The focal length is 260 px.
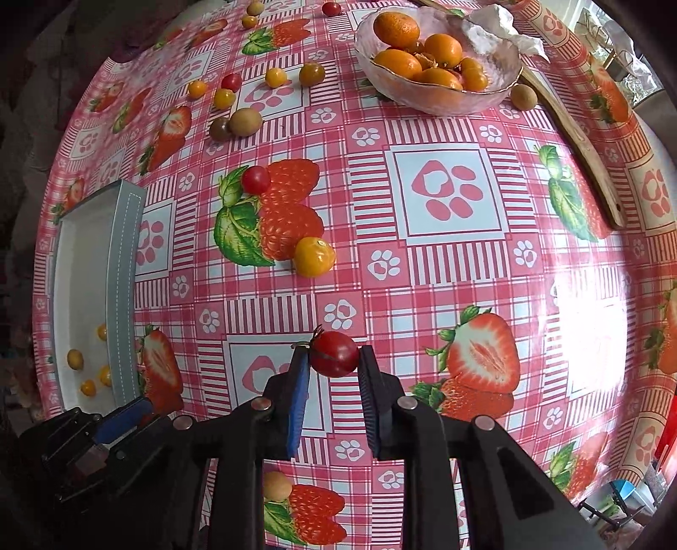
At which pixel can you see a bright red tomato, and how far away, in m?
[334, 353], 0.114 m

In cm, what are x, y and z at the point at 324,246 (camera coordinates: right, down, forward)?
(-0.4, -2.4, 14.8)

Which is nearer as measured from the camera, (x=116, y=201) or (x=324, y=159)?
(x=324, y=159)

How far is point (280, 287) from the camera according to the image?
170mm

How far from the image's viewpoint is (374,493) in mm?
147

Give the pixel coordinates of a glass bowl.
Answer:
(438, 102)

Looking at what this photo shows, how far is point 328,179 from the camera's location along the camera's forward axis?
0.548 feet

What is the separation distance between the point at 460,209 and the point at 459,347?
88 mm

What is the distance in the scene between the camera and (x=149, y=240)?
0.199m

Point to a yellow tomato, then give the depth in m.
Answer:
(314, 256), 0.145 m

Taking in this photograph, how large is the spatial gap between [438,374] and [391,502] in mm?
111

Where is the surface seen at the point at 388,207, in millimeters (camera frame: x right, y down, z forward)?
(36, -51, 158)

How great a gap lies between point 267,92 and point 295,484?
13.18 inches

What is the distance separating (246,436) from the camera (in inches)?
2.50

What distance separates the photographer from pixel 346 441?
0.155 meters

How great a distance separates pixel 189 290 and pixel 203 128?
0.159 m

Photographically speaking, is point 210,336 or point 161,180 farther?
point 161,180

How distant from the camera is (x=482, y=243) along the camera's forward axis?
0.144m

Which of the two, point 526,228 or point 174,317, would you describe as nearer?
point 526,228

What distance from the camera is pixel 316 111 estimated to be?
0.173 m
